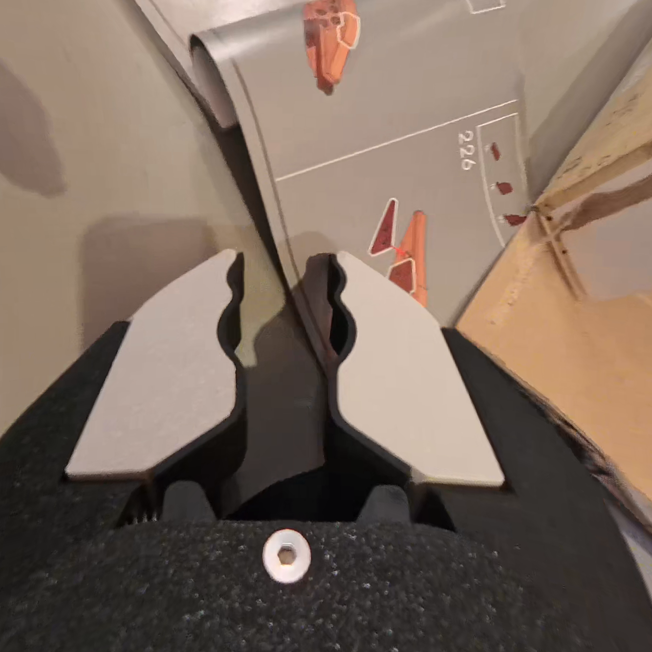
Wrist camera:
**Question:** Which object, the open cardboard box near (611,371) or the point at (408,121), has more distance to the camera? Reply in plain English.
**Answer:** I think the open cardboard box near (611,371).

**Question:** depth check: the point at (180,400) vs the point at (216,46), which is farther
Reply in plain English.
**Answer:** The point at (216,46) is the farther one.

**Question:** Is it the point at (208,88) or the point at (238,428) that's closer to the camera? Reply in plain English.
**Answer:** Looks like the point at (238,428).

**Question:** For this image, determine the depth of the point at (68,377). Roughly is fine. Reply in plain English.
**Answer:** Depth: 8cm.

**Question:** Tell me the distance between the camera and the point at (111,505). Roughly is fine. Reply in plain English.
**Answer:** The depth is 6cm.

